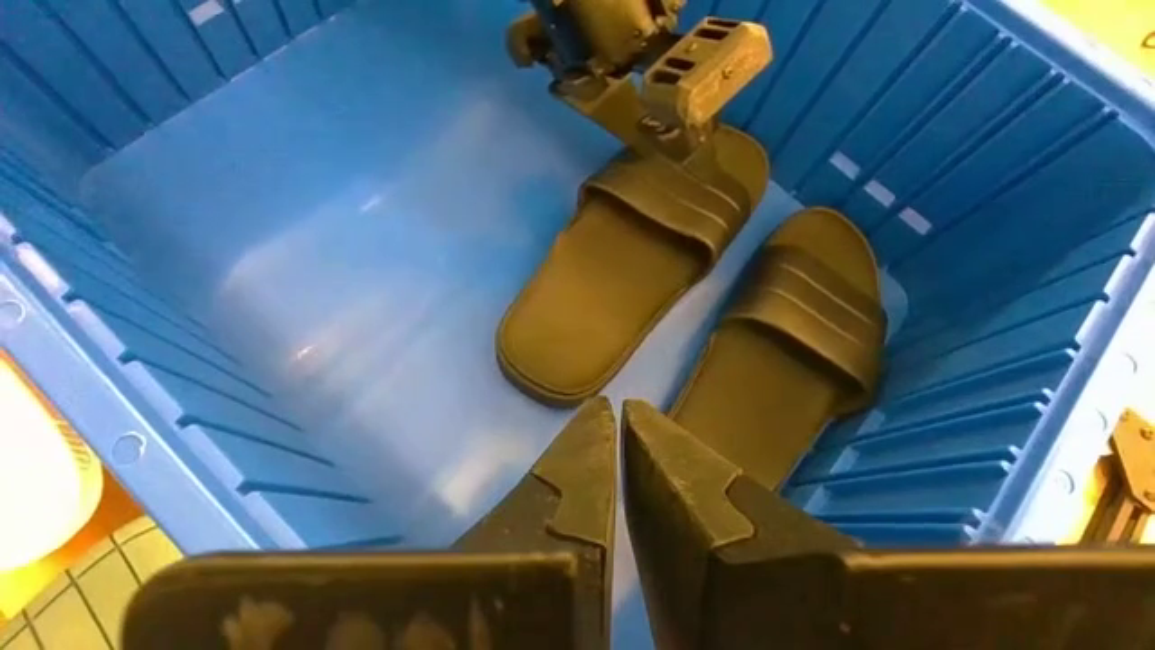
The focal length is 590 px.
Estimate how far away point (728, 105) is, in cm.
45.9
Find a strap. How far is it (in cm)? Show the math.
Location: (800, 298)
Edges: (747, 273), (878, 352)
Span in pixels = sqrt((878 - 747)**2 + (352 - 273)**2) = 153 px
True span ~ 9.9 cm
Depth = focal length * true span / span in pixels = 590 * 9.9 / 153 = 38.2 cm
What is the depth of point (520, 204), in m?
0.451
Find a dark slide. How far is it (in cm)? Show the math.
Location: (787, 369)
Edges: (732, 300), (870, 397)
Span in pixels = sqrt((870 - 732)**2 + (397 - 300)**2) = 169 px
True span ~ 10.6 cm
Depth = focal length * true span / span in pixels = 590 * 10.6 / 169 = 37.0 cm
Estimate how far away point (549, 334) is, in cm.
38.5
